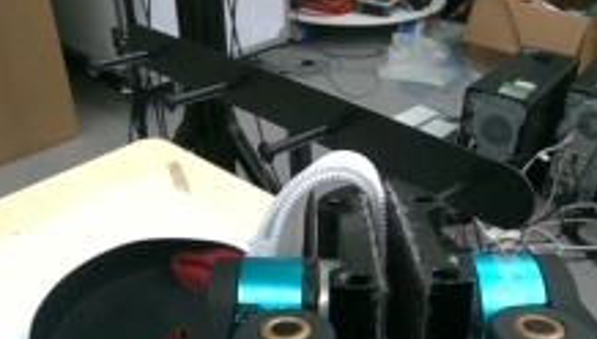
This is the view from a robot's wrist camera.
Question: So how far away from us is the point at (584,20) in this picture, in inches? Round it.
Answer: I'd say 87 in.

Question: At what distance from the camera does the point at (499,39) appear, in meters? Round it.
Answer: It's 2.54 m away.

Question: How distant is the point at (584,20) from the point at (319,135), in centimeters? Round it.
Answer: Roughly 228 cm.

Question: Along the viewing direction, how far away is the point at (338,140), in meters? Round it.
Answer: 0.25 m, roughly.

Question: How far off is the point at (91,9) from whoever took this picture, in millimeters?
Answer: 2110 mm.

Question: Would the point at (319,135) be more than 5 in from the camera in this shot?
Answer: yes

